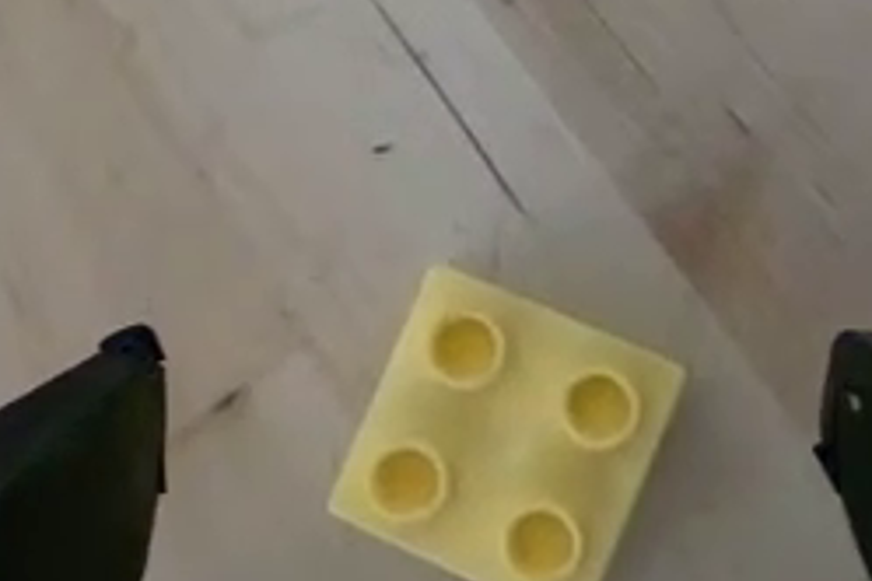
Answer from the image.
The physical width of the yellow four-stud brick comes out to 3.3 cm.
